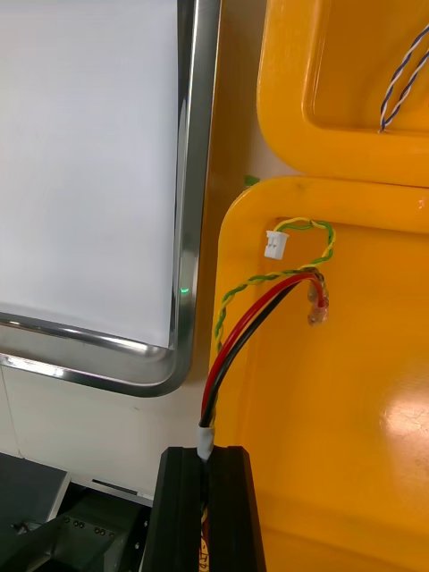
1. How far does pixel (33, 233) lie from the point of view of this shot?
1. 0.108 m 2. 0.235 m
2
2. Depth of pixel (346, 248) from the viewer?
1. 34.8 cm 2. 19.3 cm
2
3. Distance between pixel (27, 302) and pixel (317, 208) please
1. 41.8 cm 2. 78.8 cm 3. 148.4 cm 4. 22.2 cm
4
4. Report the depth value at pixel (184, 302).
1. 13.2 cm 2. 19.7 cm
2
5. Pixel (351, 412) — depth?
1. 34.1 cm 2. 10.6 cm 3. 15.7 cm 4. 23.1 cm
4
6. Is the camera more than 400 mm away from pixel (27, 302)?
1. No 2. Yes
1
